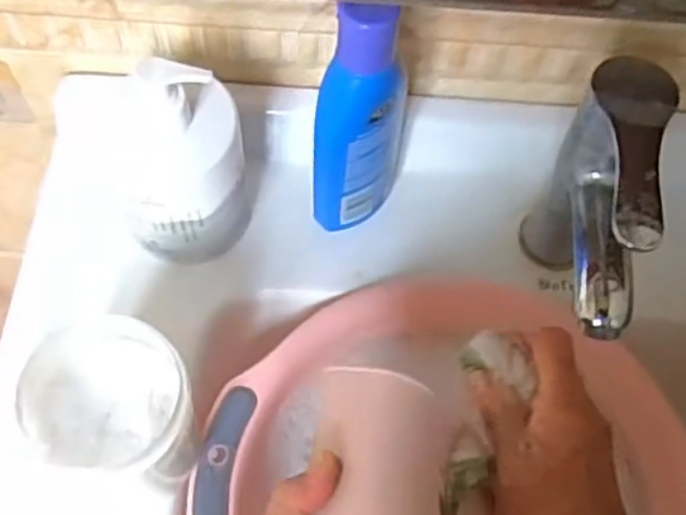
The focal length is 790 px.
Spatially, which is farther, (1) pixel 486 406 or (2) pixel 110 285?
(2) pixel 110 285

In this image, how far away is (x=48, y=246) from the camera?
0.52 meters

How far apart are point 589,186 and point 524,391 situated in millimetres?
133

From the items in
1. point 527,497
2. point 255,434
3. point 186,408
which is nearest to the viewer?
point 527,497

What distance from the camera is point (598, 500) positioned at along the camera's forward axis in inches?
14.32

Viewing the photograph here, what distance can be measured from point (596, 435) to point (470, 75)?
26.6cm

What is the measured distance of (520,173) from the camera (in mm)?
578

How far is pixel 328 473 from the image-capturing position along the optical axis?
1.190 feet

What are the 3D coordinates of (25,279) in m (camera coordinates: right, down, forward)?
(-0.205, 0.014, 0.512)

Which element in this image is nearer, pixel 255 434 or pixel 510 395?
pixel 510 395

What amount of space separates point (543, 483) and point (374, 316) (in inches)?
7.89

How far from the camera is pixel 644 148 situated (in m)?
0.38

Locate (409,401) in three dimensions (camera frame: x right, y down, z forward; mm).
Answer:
(31, 68, 371)

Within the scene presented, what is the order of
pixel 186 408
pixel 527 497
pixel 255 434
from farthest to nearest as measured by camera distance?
pixel 255 434 > pixel 186 408 > pixel 527 497

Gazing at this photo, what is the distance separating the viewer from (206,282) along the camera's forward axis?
537mm

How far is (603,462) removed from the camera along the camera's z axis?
376 mm

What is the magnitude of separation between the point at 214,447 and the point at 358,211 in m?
0.18

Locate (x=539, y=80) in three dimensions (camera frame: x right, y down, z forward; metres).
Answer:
(0.137, -0.123, 0.545)

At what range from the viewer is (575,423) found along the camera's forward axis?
377mm

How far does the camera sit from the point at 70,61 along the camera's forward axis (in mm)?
548

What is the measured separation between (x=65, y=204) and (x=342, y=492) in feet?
0.96

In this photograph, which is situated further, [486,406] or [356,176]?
[356,176]

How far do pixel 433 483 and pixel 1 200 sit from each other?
519 mm
